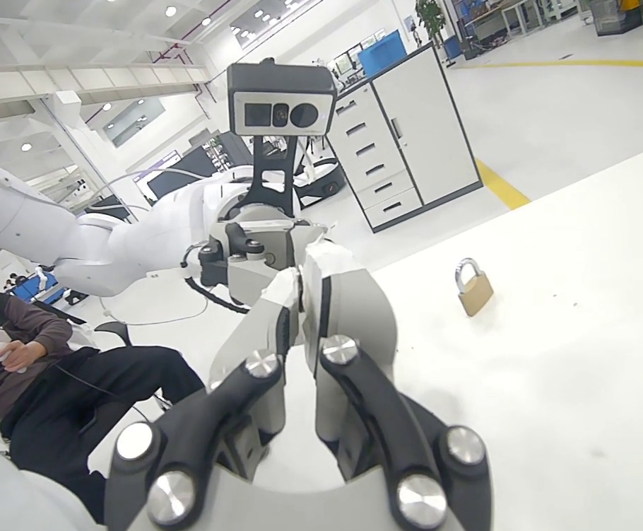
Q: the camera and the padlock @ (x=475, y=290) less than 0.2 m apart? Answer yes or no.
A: No.
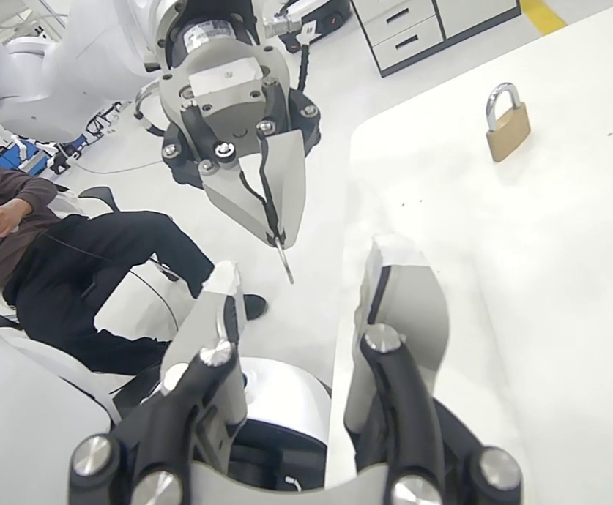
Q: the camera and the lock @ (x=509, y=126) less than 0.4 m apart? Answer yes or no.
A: Yes.
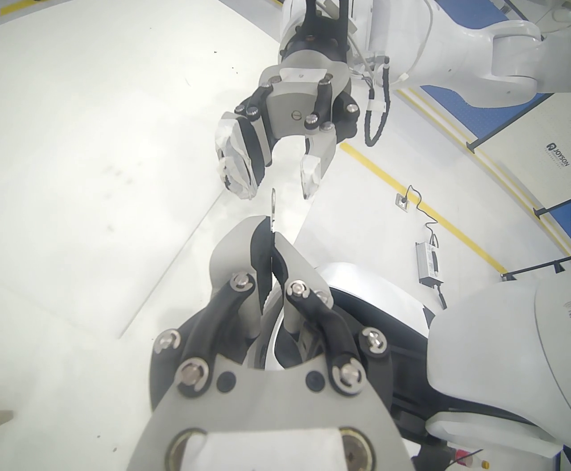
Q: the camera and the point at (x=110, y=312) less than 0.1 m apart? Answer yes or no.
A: No.
